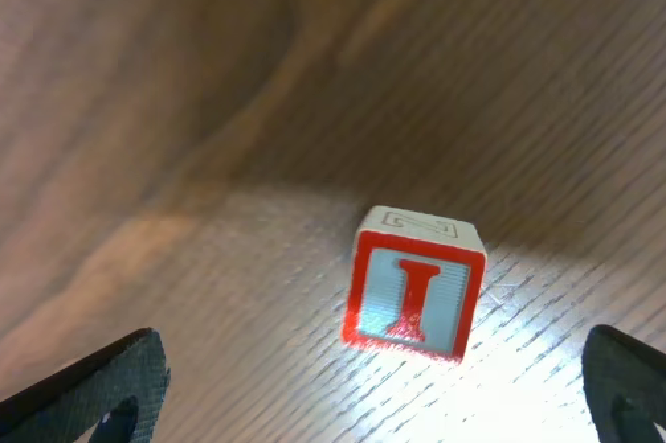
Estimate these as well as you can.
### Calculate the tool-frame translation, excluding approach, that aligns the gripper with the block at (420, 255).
0.012 m to the right / 0.021 m up

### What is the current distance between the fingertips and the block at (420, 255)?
0.026 m

